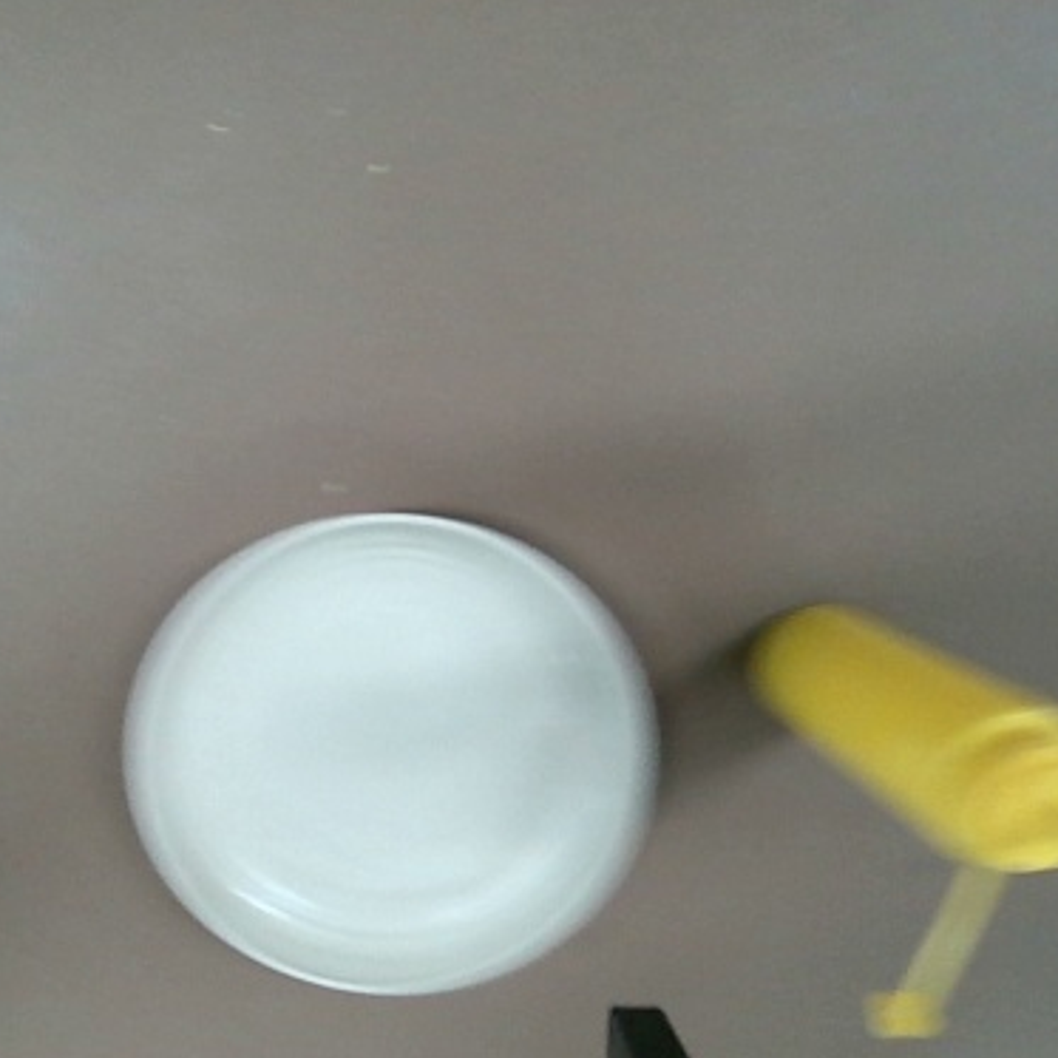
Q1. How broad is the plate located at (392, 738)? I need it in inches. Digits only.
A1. 8.3

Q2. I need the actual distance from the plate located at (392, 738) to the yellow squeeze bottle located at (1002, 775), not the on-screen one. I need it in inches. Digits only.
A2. 8.5

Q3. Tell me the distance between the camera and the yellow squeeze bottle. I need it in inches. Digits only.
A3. 11.7

